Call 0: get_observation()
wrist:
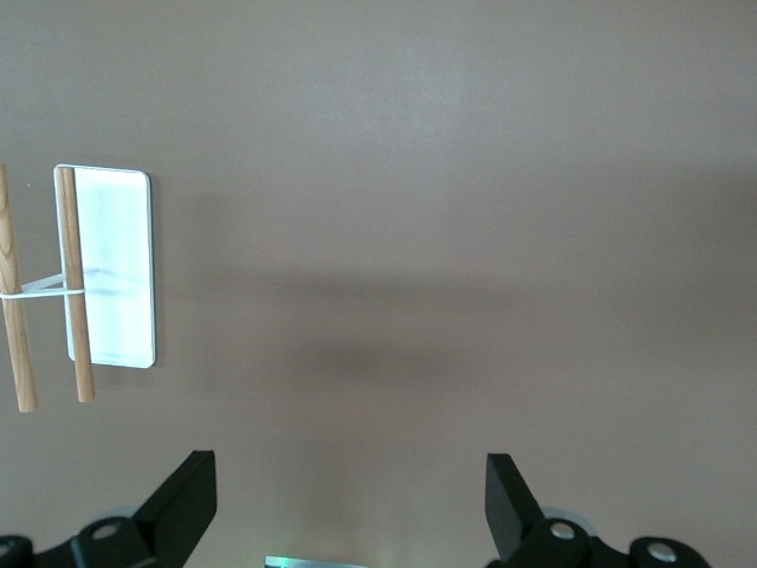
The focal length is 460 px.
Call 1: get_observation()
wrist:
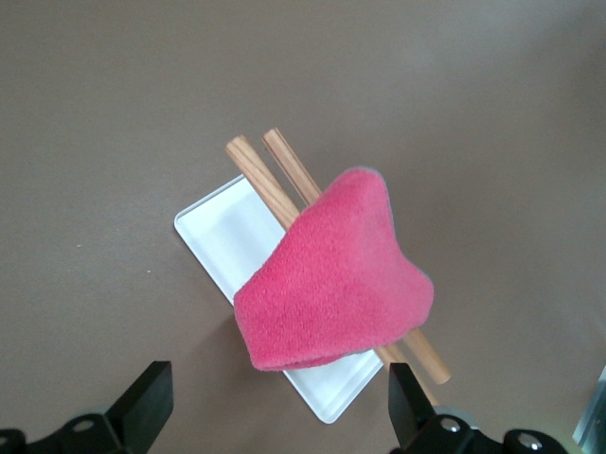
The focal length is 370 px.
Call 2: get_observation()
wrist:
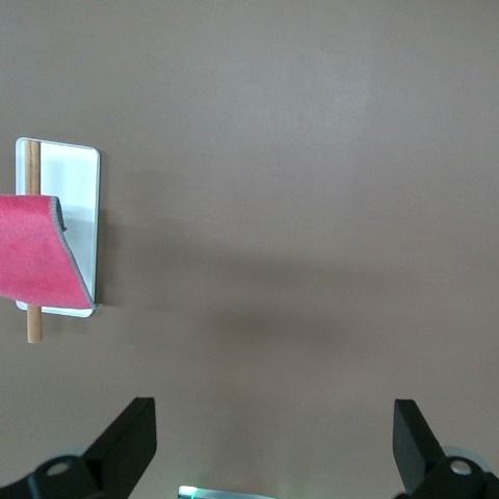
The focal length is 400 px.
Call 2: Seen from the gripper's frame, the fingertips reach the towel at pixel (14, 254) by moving 304 mm left, 38 mm up and 274 mm forward.
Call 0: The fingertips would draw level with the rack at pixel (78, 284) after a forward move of 282 mm.
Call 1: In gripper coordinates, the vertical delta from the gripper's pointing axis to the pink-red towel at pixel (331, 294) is 21 mm up.
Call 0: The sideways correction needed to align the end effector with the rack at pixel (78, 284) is 286 mm left.
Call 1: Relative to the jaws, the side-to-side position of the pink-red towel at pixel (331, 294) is 25 mm right.
